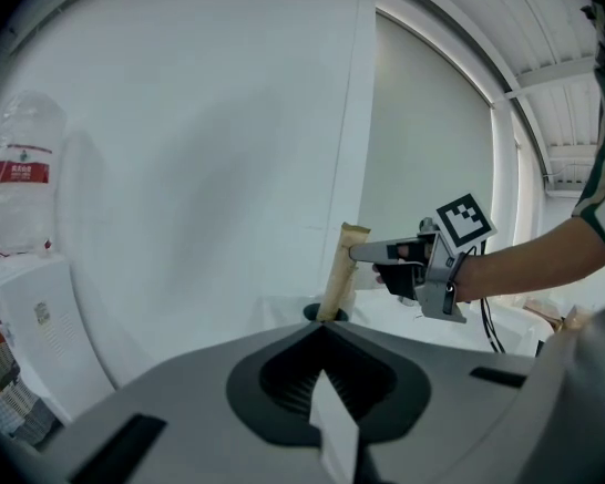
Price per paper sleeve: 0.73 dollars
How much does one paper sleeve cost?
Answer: One paper sleeve costs 0.73 dollars.
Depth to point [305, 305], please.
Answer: 47.6 cm
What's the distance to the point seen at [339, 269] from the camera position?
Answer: 26.1 cm
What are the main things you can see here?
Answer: An arm with a gripper, a tan tube-like object, a square marker, a water bottle
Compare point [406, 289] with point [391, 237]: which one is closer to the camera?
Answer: Point [406, 289]
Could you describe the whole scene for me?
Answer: A wide-angle view shows a mostly white room with a grey device in the foreground. From the right, a person's arm reaches in with a gripper device that holds a tan, tube-like object. A large clear bottle with a red label is at the left edge, above a white surface.
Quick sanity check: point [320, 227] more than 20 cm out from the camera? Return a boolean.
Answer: True
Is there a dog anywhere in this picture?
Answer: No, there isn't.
